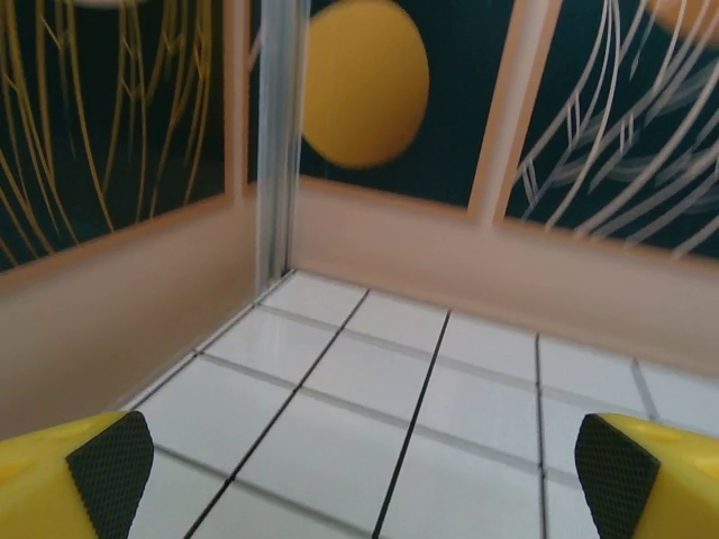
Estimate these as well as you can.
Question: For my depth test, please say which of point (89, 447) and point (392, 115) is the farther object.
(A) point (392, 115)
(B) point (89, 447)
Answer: A

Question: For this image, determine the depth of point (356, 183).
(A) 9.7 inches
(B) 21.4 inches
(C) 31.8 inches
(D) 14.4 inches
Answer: B

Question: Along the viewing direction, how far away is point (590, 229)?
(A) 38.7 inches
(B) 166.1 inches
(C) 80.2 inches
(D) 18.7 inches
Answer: D

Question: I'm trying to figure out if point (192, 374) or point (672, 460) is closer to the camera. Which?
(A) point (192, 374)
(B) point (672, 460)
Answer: B

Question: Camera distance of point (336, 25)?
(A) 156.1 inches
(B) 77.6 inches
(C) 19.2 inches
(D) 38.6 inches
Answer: C

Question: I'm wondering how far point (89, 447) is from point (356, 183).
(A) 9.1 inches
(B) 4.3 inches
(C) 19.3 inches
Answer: C

